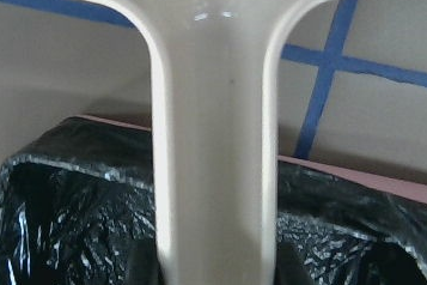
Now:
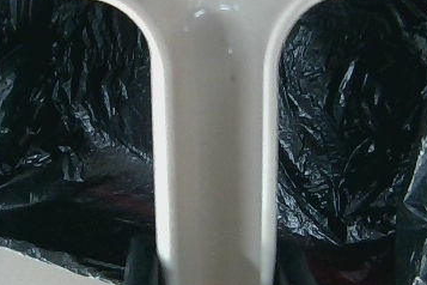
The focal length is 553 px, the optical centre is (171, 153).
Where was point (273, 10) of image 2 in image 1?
moved
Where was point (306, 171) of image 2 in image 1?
out of view
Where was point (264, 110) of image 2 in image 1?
moved
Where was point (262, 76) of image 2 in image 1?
moved
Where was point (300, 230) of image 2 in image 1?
out of view
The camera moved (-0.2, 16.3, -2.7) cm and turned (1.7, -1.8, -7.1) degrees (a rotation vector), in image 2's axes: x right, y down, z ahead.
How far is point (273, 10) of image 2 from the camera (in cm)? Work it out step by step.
Same point in image 1: it moved, so can't triangulate
Estimated depth ≈ 12.9 cm
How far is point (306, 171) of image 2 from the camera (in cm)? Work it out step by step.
Same point in image 1: out of view, so can't triangulate
Estimated depth ≈ 40.7 cm
